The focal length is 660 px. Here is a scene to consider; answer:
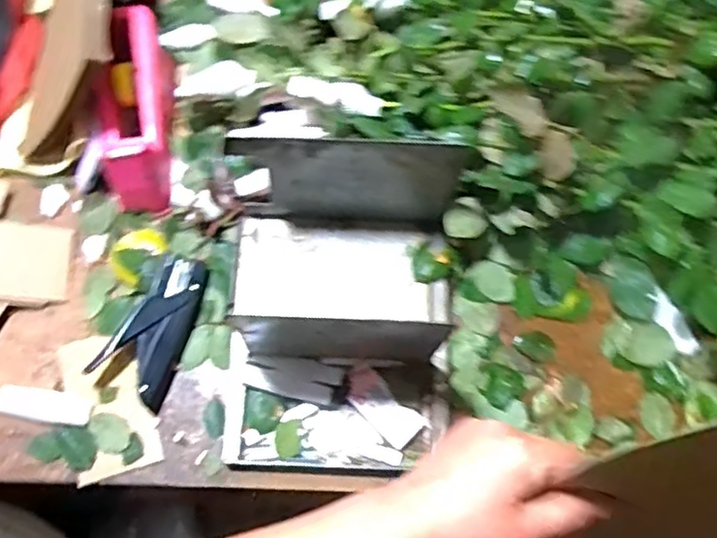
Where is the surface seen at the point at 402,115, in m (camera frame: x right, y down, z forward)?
(0.043, -0.150, 0.646)

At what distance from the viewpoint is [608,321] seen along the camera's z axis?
698 millimetres

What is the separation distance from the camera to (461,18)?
0.712m

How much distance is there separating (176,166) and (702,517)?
2.557ft

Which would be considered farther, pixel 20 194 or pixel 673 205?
pixel 20 194

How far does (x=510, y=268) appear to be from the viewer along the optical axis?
710 mm

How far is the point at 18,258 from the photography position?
0.851 metres

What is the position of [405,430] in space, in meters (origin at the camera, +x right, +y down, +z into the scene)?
(0.044, 0.152, 0.632)

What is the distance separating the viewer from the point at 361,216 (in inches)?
27.18

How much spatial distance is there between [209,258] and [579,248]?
39.2 centimetres

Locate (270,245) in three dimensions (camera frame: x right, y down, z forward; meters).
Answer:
(-0.093, -0.025, 0.701)

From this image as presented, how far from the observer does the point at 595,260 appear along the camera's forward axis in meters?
0.699

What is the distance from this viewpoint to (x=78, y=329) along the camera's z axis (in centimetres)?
68.8

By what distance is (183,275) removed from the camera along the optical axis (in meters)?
0.677

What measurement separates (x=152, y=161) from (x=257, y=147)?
0.550 feet

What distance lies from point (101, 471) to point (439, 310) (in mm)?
367

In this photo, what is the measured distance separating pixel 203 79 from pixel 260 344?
0.328m

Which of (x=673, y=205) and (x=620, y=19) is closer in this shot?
(x=673, y=205)

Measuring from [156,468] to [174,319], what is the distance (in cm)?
14.5

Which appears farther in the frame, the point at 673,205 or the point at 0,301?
the point at 0,301

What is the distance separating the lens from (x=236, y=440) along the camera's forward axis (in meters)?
0.638
